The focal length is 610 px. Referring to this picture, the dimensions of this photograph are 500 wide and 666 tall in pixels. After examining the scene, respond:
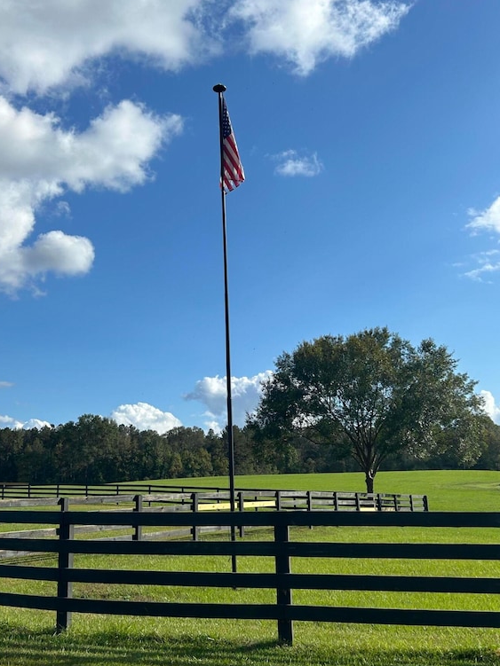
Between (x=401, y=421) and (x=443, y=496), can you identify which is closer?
(x=401, y=421)

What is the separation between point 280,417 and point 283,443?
7.22ft

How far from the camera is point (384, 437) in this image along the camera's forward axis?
4374 cm

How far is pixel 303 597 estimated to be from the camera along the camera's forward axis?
9971 mm

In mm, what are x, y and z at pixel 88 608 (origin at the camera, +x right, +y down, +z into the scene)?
(-1892, 3237, 7079)

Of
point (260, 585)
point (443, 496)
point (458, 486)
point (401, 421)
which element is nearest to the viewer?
point (260, 585)

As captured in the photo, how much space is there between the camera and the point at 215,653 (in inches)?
247

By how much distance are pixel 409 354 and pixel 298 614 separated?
40.8 meters

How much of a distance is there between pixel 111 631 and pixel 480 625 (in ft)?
13.4

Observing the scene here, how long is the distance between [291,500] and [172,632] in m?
17.4

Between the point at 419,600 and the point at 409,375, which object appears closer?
the point at 419,600

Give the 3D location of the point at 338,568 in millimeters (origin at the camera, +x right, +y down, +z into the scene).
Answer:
(1954, 5188, 13368)

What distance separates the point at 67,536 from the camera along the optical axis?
7.56 m

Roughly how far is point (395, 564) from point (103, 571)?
9.19 m

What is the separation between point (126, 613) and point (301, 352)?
129 ft

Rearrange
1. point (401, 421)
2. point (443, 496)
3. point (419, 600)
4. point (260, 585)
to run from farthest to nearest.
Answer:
point (443, 496)
point (401, 421)
point (419, 600)
point (260, 585)

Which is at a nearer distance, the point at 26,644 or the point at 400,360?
the point at 26,644

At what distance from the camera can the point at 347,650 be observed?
630cm

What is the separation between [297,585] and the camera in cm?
654

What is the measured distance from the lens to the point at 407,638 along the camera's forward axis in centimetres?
708

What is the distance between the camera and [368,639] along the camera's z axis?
6.84 meters

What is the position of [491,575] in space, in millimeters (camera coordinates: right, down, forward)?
(4971, 4997, 12531)

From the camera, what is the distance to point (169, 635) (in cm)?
695
